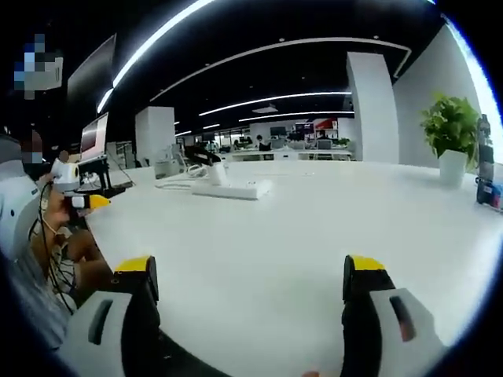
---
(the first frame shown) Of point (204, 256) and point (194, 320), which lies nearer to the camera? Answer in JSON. {"answer": "point (194, 320)"}
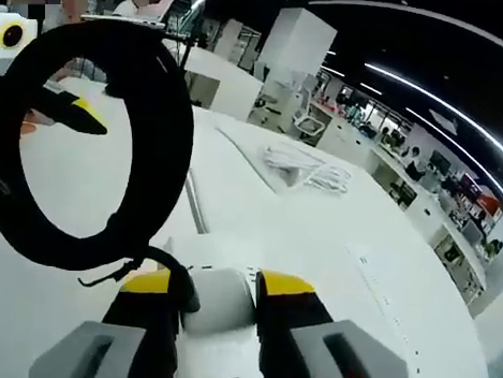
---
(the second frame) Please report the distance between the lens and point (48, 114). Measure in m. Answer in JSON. {"answer_m": 0.15}
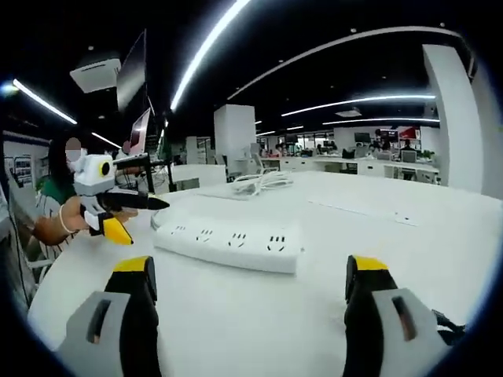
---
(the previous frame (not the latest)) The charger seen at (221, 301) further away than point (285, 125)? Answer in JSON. {"answer": false}
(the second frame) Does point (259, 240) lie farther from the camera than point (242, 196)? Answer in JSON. {"answer": false}
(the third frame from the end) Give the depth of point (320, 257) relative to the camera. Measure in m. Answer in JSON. {"answer_m": 0.16}
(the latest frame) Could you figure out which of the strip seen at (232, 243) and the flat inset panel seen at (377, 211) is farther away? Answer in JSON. {"answer": "flat inset panel"}
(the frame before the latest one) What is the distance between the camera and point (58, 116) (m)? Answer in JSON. {"answer_m": 0.15}
